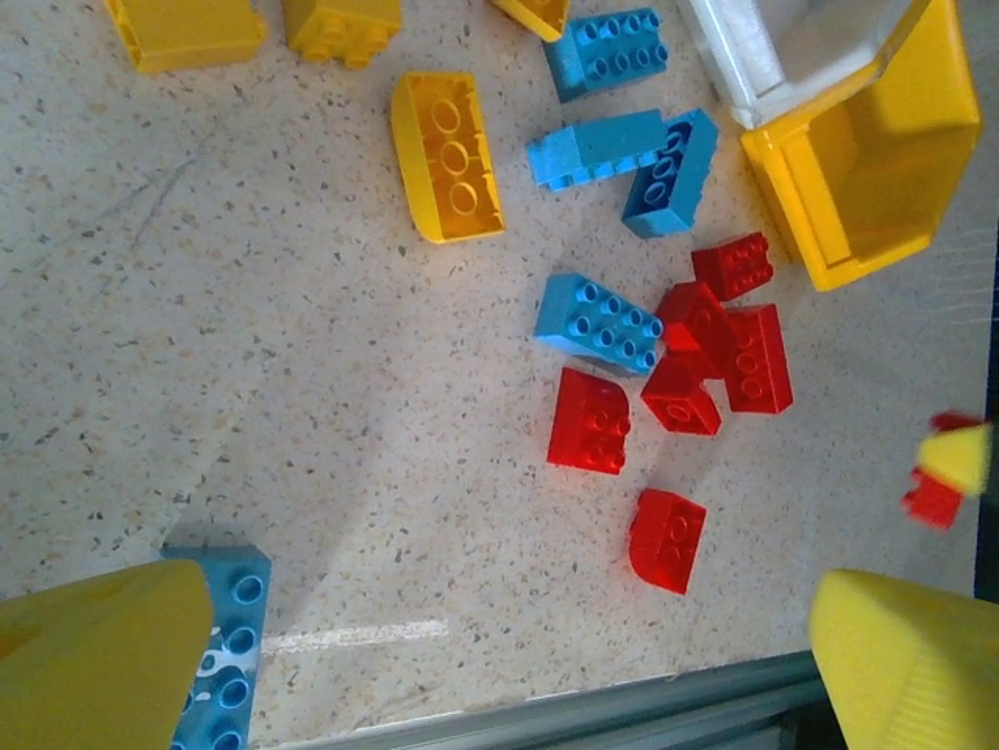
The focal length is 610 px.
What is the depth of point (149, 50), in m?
0.182
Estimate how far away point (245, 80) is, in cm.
21.2
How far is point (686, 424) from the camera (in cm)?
33.1
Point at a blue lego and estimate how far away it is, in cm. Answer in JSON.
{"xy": [609, 50], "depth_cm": 29.1}
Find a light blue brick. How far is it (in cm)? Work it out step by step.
Location: (598, 149)
Endpoints: (590, 120), (606, 177)
Apparent size = sqrt((606 - 590)^2 + (177 - 120)^2) = 59 px
Physical size ≈ 2.6 cm
Depth = focal length * physical size / apparent size = 610 * 2.6 / 59 = 26.9 cm
